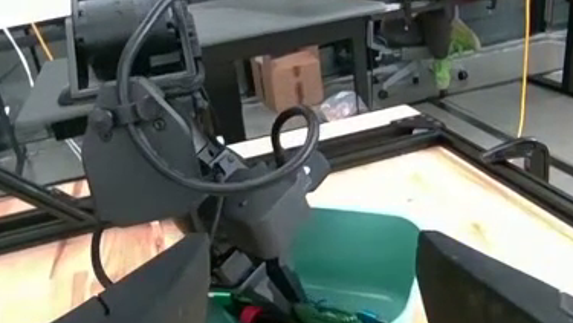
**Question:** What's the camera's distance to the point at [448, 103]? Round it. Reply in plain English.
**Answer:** The depth is 318 centimetres.

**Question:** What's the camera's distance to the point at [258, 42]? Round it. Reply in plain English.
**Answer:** The depth is 99 centimetres.

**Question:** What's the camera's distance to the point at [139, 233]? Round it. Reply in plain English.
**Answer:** The depth is 60 centimetres.

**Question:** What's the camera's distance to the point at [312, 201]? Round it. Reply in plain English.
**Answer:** The depth is 63 centimetres.

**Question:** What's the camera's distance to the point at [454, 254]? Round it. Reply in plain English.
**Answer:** The depth is 9 centimetres.

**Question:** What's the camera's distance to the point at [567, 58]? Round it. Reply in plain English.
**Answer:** The depth is 307 centimetres.

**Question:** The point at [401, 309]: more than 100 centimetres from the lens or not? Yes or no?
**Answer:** No.

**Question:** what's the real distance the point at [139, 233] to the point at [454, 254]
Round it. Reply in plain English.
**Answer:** I get 56 centimetres.

